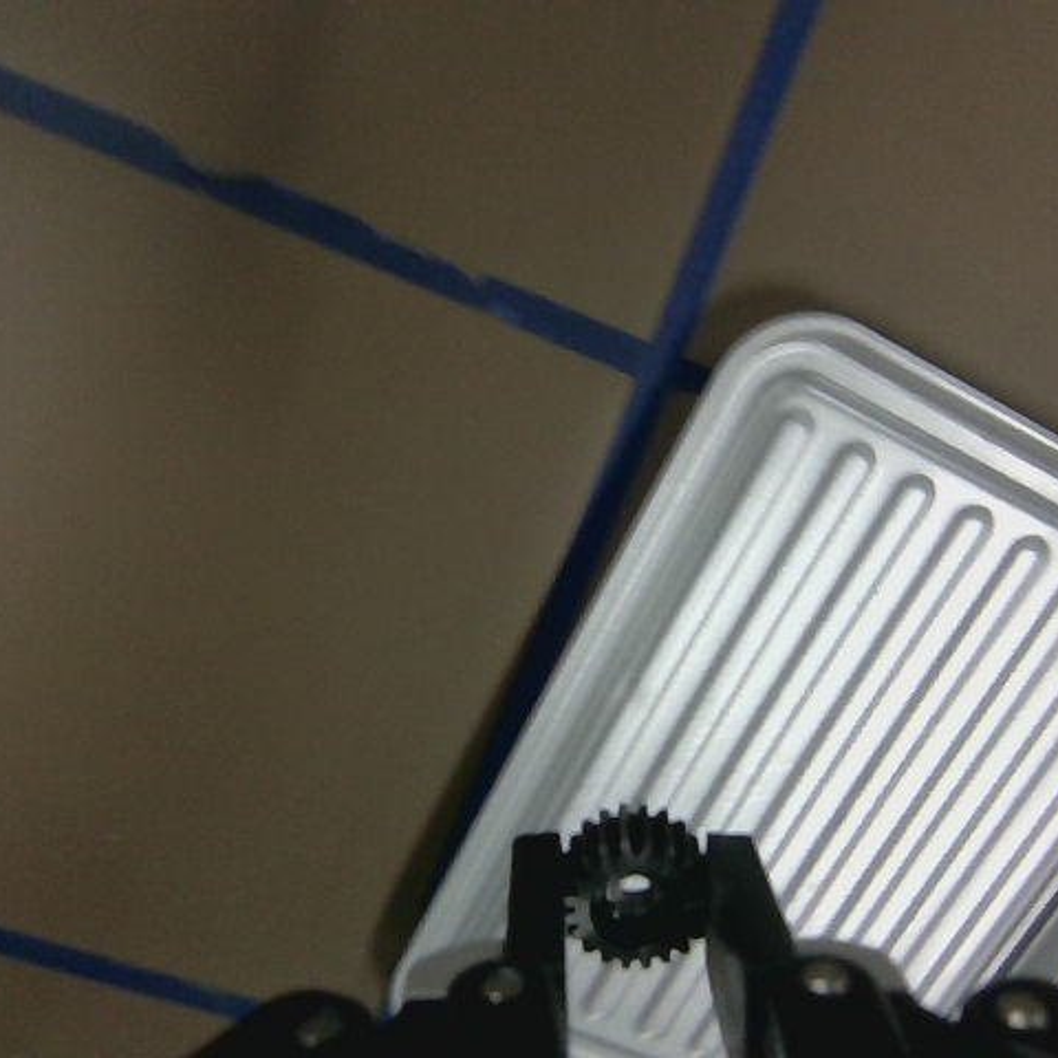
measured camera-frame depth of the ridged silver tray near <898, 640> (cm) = 29.7
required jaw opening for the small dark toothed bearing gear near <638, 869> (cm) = 1.8
